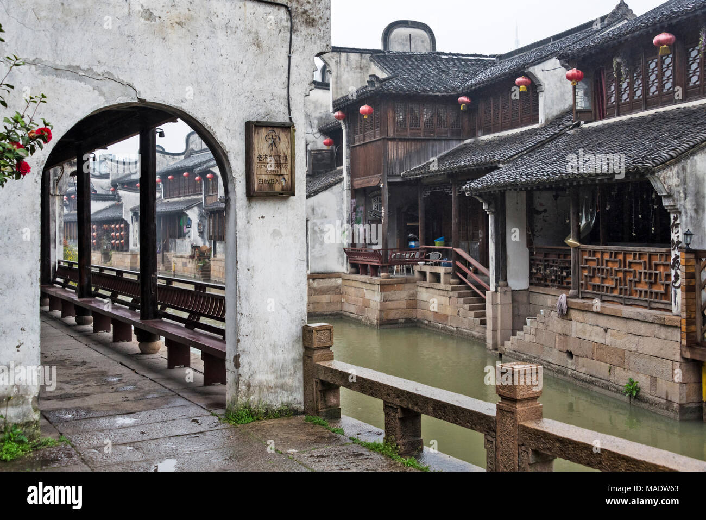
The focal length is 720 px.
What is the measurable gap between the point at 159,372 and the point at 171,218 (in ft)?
102

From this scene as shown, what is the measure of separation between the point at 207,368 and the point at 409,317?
13097 mm

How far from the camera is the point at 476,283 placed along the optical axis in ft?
59.1

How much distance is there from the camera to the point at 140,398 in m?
6.79

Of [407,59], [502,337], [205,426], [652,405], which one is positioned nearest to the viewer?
[205,426]

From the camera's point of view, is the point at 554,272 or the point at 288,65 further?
the point at 554,272

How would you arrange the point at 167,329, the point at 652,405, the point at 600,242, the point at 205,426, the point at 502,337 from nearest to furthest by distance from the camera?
the point at 205,426 < the point at 167,329 < the point at 652,405 < the point at 600,242 < the point at 502,337

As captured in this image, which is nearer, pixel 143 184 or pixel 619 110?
pixel 143 184

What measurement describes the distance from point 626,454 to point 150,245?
6.63 metres

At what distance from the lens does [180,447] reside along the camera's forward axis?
522 centimetres

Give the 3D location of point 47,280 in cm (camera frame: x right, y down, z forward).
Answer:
(-613, 41, 1435)

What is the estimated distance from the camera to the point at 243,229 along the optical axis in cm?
581

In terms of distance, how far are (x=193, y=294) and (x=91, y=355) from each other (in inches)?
73.1

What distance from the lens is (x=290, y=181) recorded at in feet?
19.6

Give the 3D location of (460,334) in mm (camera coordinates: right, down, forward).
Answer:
(2646, 1826, 17562)

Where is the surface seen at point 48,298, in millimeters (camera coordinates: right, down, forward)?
(-6190, 772, 14523)

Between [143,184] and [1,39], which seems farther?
[143,184]

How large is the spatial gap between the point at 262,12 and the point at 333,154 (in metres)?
19.2

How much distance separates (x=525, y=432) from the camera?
14.0 ft

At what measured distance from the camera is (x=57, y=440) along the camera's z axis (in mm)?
5316

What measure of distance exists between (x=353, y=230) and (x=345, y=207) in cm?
77

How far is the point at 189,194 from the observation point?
3681cm

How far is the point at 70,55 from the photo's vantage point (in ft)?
16.8
